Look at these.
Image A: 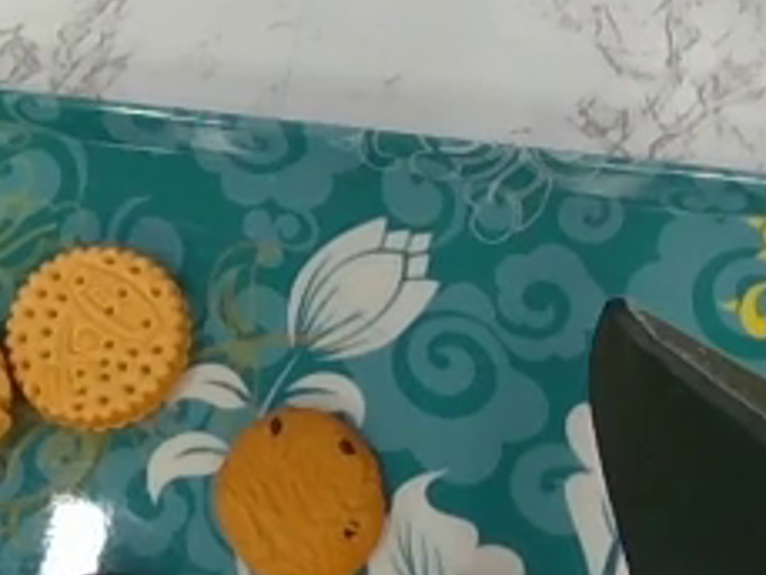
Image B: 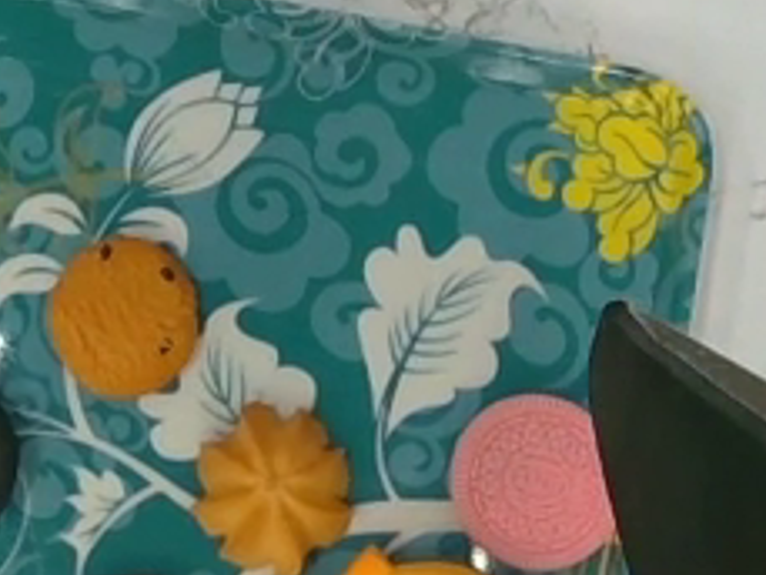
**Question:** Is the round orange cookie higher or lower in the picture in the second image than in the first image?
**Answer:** higher

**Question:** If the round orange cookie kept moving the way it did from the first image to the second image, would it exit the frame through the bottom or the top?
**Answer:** the top

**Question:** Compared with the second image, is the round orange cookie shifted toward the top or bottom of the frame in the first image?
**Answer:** bottom

